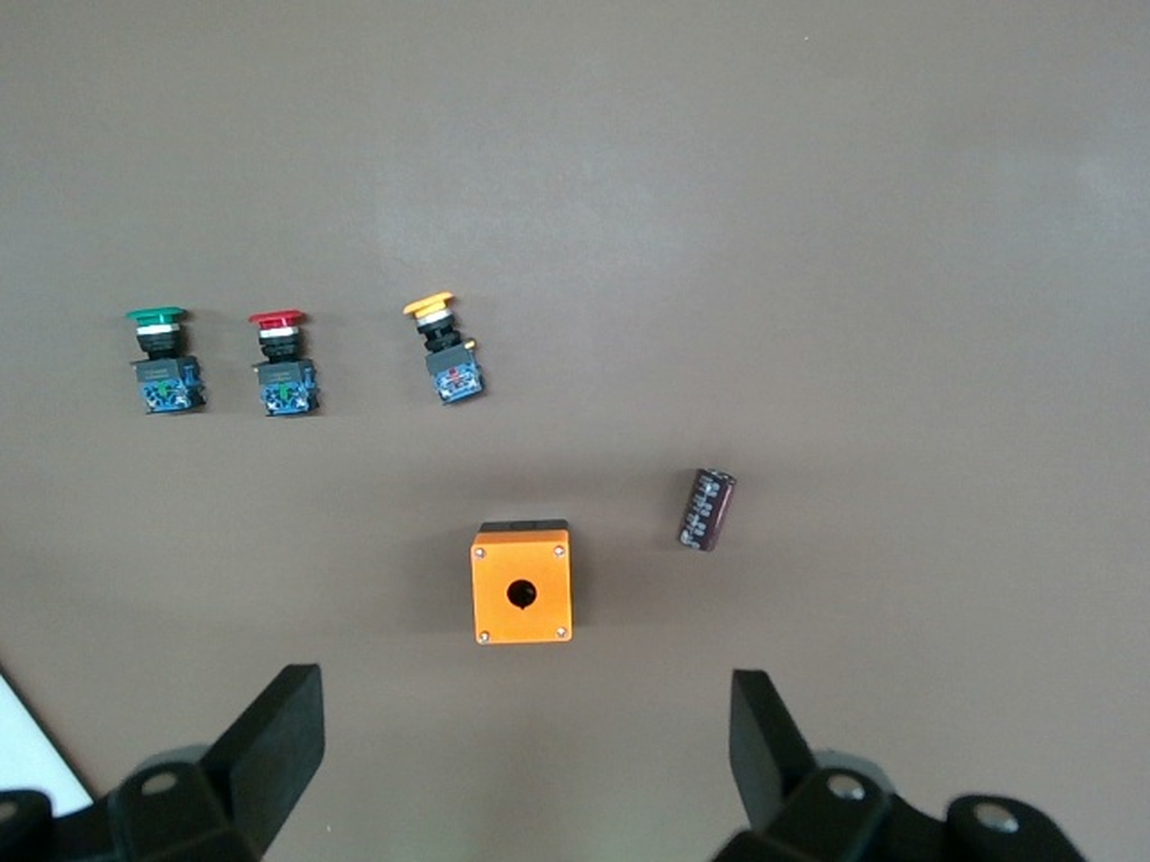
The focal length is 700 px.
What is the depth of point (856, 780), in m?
0.107
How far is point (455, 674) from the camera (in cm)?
59.0
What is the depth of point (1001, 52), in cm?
52.3
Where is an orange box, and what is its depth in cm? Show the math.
Position in the image: (521, 557)
Edges: (519, 521), (523, 641)
Apparent size = √((523 − 519)² + (641 − 521)²) = 120 px
Physical size ≈ 9.1 cm
Depth = focal length × physical size ÷ apparent size = 700 × 9.1 ÷ 120 = 53.1 cm
